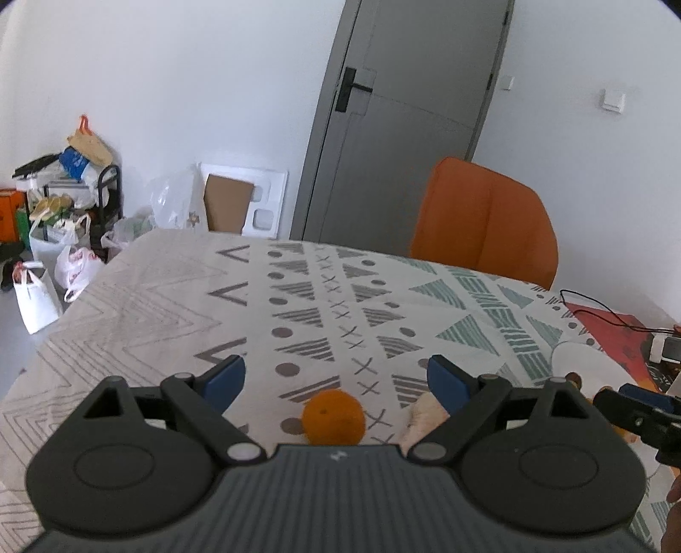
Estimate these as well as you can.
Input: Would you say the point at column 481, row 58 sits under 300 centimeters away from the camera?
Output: Yep.
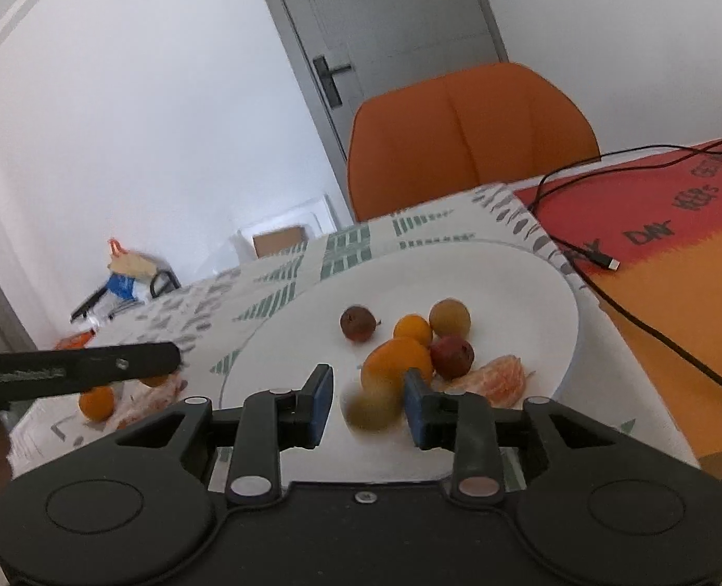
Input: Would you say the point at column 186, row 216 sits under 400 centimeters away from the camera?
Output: Yep.
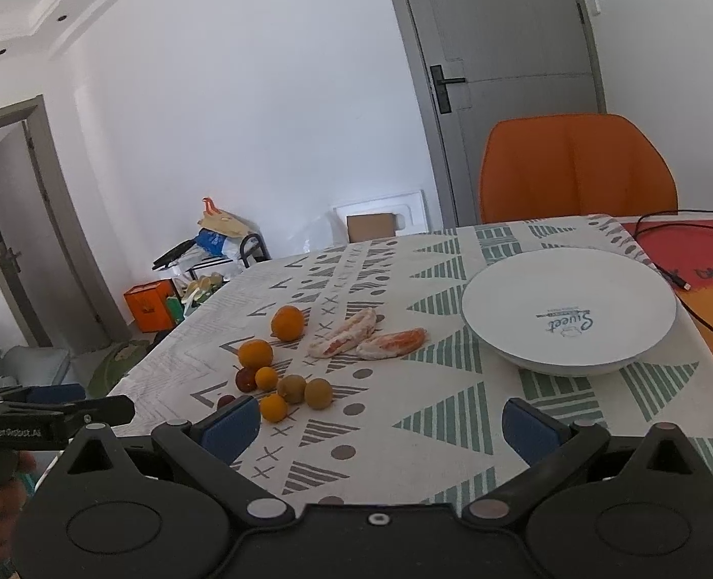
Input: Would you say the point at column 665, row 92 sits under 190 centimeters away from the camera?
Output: Yep.
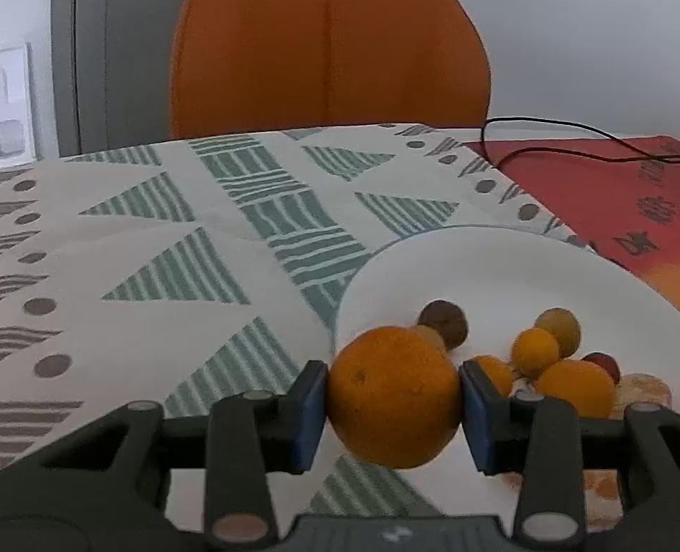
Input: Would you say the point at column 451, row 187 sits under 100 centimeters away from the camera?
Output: Yep.
